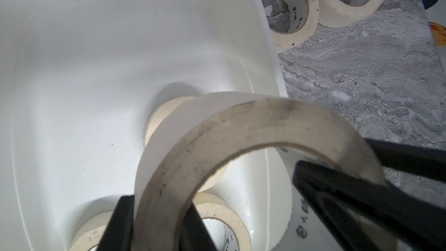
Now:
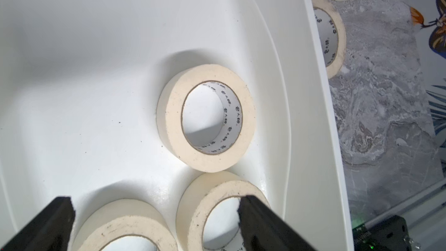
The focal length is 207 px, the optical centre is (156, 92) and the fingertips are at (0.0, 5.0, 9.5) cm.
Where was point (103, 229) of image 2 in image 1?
[90, 234]
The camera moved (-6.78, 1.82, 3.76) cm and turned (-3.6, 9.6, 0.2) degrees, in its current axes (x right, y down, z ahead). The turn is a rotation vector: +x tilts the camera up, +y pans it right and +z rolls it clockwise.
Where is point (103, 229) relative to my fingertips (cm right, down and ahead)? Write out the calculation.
Match in image 1: (90, 234)
Lens distortion: small
With the camera's turn undone = (90, 234) rotated by (3.6, -9.6, -0.2) degrees = (53, 225)
Disparity in x = 53 - 103 = -50 px
Pixels from centre = 53 - 156 = -103 px
Depth = (focal length × move right - pixels from centre × move ahead) / disparity = (207 × (-6.78) - (-103) × 3.76) / (-50) = (-1403.46 - (-387.28)) / (-50) = -1016.18 / (-50) = 20.3 cm
Right of the camera ≈ -5.1 cm
Down from the camera ≈ 12.6 cm
Offset = (right, down, depth) - fingertips = (-5.1, 12.6, 20.3) - (0.0, 5.0, 9.5) = (-5.1, 7.6, 10.8) cm
Between the fingers? no
